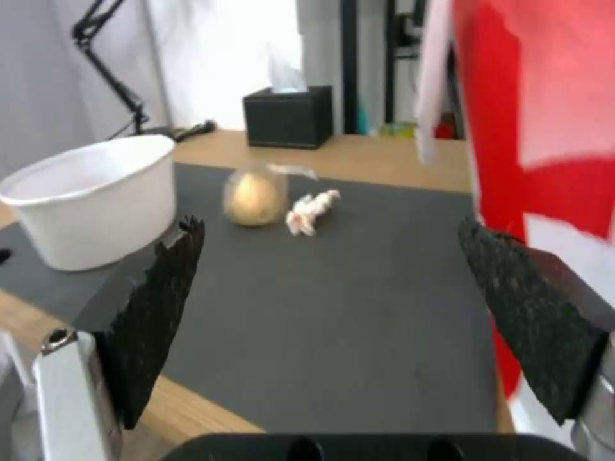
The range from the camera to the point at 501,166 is 176 millimeters.
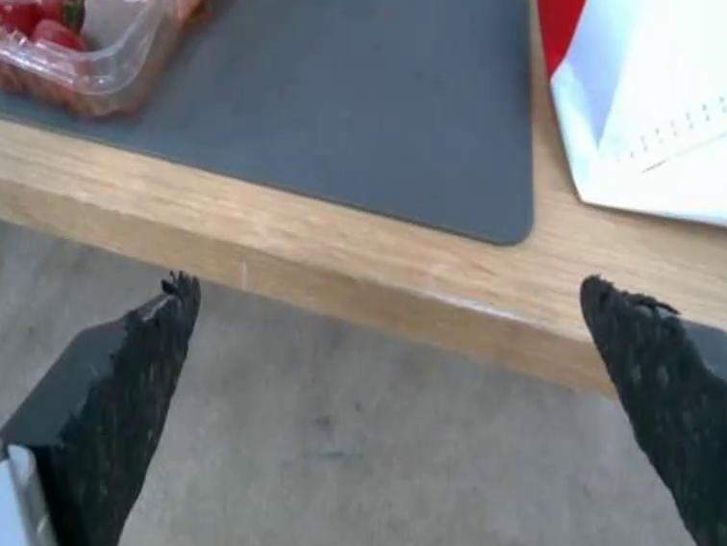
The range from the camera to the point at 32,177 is 188 millimeters.
